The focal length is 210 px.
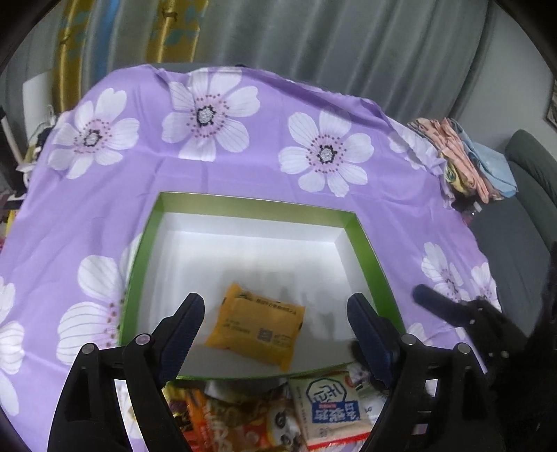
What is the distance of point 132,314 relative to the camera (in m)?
0.15

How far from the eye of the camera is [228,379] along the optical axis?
0.13 metres

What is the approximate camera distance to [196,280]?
9.49 inches

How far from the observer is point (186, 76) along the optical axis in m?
0.31

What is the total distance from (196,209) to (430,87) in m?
1.31

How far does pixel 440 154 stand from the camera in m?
0.50

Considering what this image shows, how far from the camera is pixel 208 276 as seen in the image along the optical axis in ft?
0.82

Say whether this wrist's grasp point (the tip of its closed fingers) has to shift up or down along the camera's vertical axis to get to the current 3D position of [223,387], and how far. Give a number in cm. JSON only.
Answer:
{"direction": "down", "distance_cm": 8.1}

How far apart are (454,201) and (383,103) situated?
0.58 metres

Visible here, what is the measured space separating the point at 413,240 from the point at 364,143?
264mm

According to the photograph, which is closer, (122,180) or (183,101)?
(122,180)

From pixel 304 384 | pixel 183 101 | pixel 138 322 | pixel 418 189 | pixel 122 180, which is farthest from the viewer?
pixel 418 189

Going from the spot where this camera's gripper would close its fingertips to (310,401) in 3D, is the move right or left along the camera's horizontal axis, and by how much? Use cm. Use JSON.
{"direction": "right", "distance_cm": 3.3}

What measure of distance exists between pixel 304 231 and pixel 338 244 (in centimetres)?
6.4

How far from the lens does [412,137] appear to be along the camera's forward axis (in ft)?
1.51

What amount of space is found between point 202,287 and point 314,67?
3.073ft

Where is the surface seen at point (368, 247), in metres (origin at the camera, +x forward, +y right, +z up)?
(0.260, 0.119, -0.012)

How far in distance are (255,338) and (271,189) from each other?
28.4cm

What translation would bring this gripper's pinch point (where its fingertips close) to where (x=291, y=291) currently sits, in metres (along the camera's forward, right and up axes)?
(0.135, 0.019, -0.034)

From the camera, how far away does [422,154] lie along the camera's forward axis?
0.48m

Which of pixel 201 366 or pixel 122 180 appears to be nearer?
pixel 201 366

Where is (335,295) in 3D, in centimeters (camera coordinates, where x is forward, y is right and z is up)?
(27.8, 8.1, -7.9)

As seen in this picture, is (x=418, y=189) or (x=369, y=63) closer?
(x=418, y=189)

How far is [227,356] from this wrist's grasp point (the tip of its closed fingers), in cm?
11.2

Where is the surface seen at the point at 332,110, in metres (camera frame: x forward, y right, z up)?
(0.435, 0.135, 0.303)

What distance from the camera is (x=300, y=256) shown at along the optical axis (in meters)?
0.31

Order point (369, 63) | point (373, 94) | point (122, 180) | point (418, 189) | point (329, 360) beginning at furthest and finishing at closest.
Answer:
point (373, 94) → point (369, 63) → point (418, 189) → point (122, 180) → point (329, 360)
